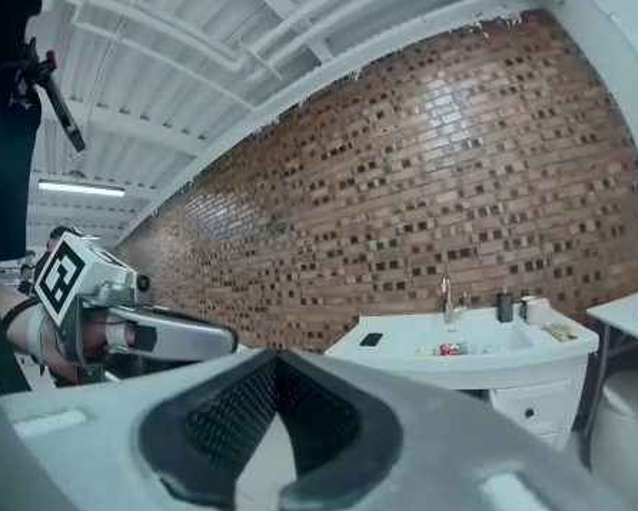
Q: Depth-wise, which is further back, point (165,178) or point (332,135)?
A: Between point (332,135) and point (165,178), the one that lies farther from the camera is point (165,178).
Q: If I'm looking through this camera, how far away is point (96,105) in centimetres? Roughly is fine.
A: The camera is separated from point (96,105) by 108 cm.
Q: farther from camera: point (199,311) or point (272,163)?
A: From the camera's viewpoint, the farther of point (199,311) and point (272,163) is point (199,311).
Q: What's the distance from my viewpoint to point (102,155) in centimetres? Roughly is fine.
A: Point (102,155) sits 176 cm from the camera.
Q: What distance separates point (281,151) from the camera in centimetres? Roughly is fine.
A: The depth of point (281,151) is 160 cm.
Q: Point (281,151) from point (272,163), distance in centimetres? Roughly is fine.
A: Point (272,163) lies at a distance from point (281,151) of about 13 cm.
